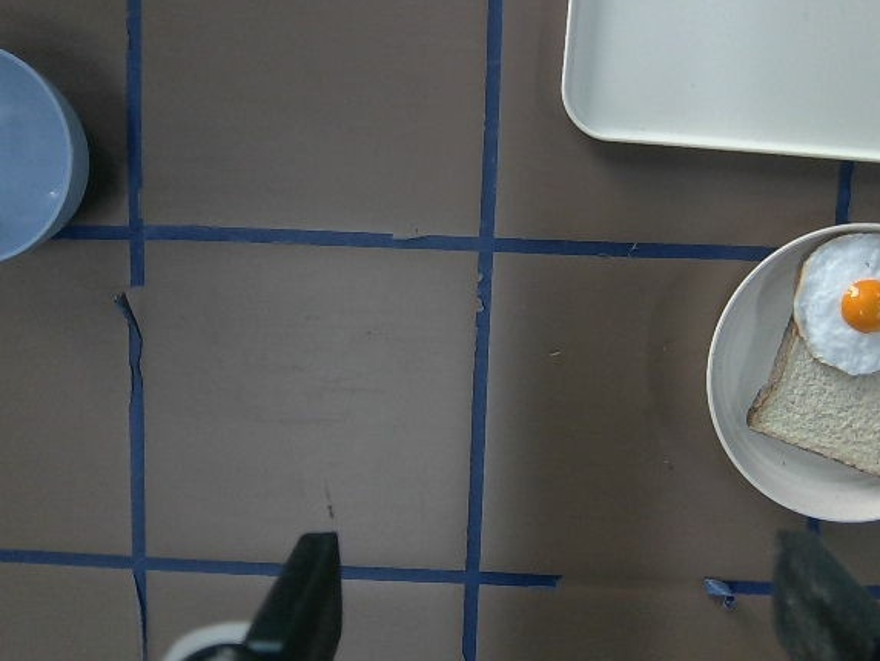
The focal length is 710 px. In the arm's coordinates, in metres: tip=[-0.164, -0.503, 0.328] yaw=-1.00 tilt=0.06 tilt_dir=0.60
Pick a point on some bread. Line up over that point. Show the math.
Bread: pixel (857, 421)
Spot straight below the gripper: (518, 352)
Gap right in the picture ≈ 0.226 m
Gap up in the picture ≈ -0.049 m
Picture right, in the arm's axes = (cos(yaw), sin(yaw)) = (cos(-1.00), sin(-1.00)) = (0.540, -0.841)
Picture up, in the arm's axes = (-sin(yaw), cos(yaw)) = (0.841, 0.540)
Move = gap right × picture right + gap up × picture up = 0.226 × (0.540, -0.841) + (-0.049) × (0.841, 0.540) = (0.081, -0.217) m
Goal = tip + move = (-0.164, -0.503) + (0.081, -0.217) = (-0.083, -0.720) m
Distance to move = √(0.081² + (-0.217)²) = 0.232 m
Lined up already (within 0.02 m)? 0.232 ≥ 0.02, so no
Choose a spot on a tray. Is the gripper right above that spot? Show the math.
Tray: pixel (800, 39)
Spot straight below the gripper: (518, 352)
Gap right in the picture ≈ 0.190 m
Gap up in the picture ≈ 0.206 m
Picture right, in the arm's axes = (cos(yaw), sin(yaw)) = (cos(-1.00), sin(-1.00)) = (0.540, -0.841)
Picture up, in the arm's axes = (-sin(yaw), cos(yaw)) = (0.841, 0.540)
Move = gap right × picture right + gap up × picture up = 0.190 × (0.540, -0.841) + 0.206 × (0.841, 0.540) = (0.276, -0.049) m
Goal = tip + move = (-0.164, -0.503) + (0.276, -0.049) = (0.112, -0.552) m
Distance to move = √(0.276² + (-0.049)²) = 0.280 m
Lined up (within 0.02 m)? 0.280 ≥ 0.02, so no
